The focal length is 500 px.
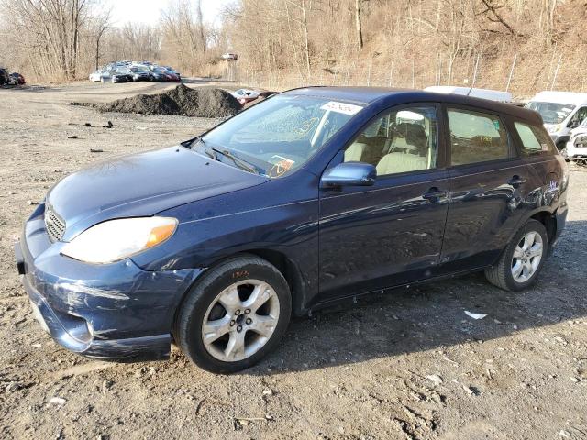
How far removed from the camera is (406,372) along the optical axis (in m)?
3.30

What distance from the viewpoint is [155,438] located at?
8.43ft

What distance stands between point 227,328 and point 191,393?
421 mm

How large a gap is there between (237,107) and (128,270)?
23475 mm

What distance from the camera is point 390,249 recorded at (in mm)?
3631

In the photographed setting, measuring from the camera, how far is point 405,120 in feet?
12.5

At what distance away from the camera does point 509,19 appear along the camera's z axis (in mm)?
33406

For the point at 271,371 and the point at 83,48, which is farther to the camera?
the point at 83,48

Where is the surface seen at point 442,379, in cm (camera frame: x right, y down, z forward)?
(97, 104, 326)

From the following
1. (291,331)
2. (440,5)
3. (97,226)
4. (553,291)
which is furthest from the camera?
(440,5)

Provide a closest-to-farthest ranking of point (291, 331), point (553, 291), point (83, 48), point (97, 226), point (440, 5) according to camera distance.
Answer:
1. point (97, 226)
2. point (291, 331)
3. point (553, 291)
4. point (440, 5)
5. point (83, 48)

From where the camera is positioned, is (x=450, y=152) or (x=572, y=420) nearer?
(x=572, y=420)

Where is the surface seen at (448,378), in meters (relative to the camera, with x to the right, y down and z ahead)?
(1.01, 1.04, 3.29)

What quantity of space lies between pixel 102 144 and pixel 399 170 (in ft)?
33.4

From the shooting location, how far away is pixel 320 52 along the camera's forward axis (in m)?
53.7

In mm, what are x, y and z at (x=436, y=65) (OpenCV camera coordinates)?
(10013, -10850, 35219)

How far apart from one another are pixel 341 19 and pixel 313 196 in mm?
54492

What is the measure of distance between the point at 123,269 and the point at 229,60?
78687 mm

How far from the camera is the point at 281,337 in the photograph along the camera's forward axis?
3.29m

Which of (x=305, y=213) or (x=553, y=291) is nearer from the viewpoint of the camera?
(x=305, y=213)

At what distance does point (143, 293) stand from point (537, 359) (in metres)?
2.77

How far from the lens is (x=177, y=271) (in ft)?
9.00

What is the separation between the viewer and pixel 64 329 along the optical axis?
9.07ft
